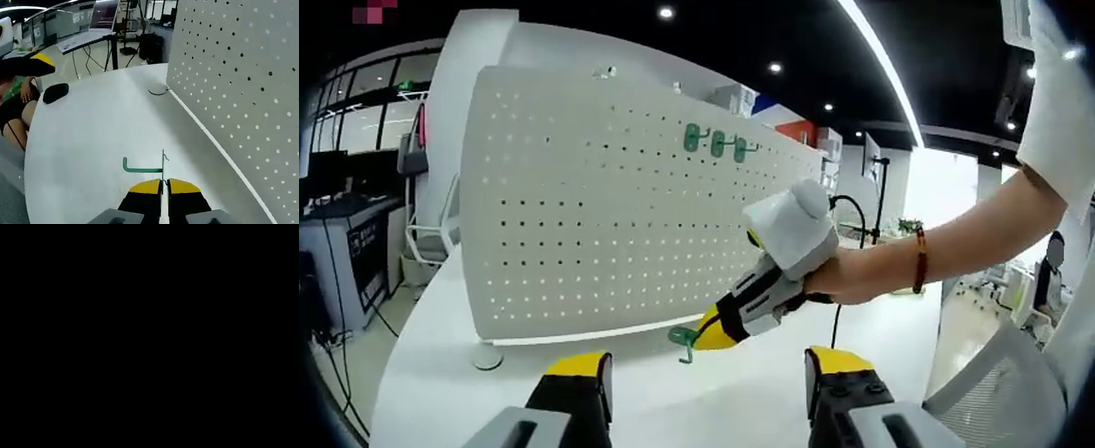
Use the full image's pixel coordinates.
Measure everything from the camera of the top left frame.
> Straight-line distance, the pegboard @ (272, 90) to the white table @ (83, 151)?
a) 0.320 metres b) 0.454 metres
a
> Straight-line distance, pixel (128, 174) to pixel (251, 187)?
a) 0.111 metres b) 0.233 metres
b
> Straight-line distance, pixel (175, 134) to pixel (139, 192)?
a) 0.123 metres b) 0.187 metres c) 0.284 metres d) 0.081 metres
b
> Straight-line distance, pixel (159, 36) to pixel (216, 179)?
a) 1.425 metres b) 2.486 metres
b
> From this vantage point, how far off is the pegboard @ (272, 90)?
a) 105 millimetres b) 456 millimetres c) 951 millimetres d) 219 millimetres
a
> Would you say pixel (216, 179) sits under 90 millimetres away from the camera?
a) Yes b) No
b
